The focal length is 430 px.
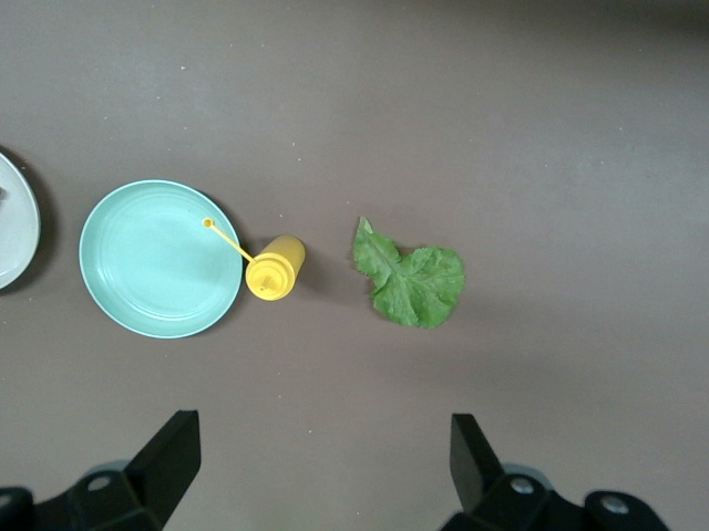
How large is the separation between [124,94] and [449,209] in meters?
0.42

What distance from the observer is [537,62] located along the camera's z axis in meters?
0.52

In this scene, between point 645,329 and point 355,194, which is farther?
point 645,329

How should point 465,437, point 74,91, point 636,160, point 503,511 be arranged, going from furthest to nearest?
1. point 636,160
2. point 74,91
3. point 465,437
4. point 503,511

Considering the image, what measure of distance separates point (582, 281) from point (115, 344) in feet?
2.07

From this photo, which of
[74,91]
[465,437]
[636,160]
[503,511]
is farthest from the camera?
[636,160]

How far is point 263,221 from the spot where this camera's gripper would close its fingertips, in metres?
0.41

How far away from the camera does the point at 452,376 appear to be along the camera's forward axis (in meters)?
0.59

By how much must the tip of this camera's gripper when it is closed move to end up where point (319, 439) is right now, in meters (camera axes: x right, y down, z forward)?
(-0.043, 0.186, 0.443)

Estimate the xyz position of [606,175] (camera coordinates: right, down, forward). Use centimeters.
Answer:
(32.0, -11.8, 54.7)

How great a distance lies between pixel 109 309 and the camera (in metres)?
0.54

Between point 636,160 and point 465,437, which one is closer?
point 465,437

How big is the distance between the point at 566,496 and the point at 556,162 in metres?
0.49

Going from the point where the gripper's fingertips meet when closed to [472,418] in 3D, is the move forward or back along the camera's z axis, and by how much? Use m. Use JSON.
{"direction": "back", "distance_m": 0.026}

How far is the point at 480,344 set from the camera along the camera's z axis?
23.06 inches

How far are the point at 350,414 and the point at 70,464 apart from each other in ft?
1.33

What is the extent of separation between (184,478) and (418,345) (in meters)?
0.47

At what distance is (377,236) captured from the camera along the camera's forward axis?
545mm

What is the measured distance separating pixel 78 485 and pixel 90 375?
567mm

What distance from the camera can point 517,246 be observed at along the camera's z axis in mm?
561

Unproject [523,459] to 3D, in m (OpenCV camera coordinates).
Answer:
(0.243, 0.281, 0.622)

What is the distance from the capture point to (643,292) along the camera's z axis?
57.8cm

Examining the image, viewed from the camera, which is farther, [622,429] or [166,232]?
[622,429]

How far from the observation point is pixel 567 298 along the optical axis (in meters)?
0.58

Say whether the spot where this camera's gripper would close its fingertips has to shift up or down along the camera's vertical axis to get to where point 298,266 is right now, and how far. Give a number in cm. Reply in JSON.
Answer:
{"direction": "up", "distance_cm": 6.1}

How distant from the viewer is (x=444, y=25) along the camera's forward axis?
0.51 m

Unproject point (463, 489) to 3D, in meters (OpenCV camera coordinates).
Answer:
(0.032, 0.067, 0.129)
